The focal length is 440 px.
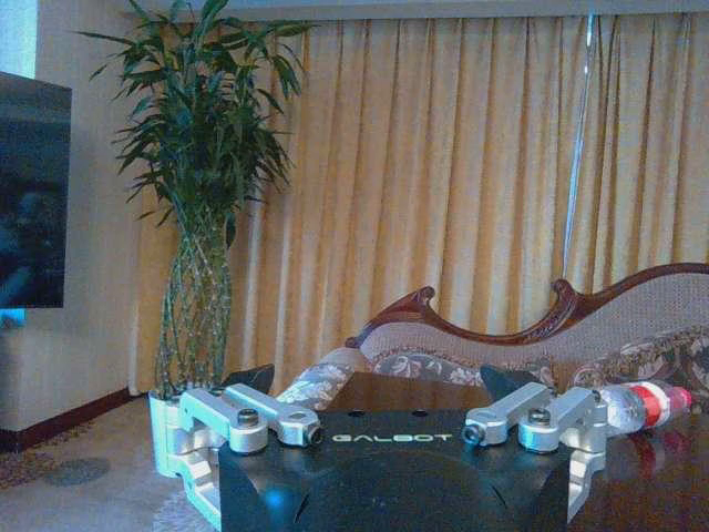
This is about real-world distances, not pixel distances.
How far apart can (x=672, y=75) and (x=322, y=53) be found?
1.866 meters

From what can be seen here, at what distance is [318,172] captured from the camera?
253.2 centimetres

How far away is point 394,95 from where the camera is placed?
245.1 cm

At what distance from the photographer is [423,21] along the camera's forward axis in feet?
7.925

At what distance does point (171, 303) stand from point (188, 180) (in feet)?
1.765

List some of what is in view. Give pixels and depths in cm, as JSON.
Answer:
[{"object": "bottle", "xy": [641, 405], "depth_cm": 56.4}]

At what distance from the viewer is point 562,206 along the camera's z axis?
2299mm

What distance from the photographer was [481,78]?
2.365 metres

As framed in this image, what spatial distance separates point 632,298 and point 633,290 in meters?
0.036

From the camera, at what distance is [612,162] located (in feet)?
7.485

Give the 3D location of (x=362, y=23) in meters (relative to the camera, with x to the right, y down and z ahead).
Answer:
(0.035, -1.414, 2.471)

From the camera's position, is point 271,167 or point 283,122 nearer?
point 271,167

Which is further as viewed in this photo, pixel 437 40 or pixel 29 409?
pixel 437 40

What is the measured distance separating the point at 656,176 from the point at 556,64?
784 mm

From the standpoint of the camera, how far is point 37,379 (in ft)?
6.861

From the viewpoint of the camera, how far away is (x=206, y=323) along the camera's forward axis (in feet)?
6.873

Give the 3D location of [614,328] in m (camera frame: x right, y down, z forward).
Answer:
(1.032, 0.227, 1.737)

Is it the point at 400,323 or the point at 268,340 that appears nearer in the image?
the point at 400,323
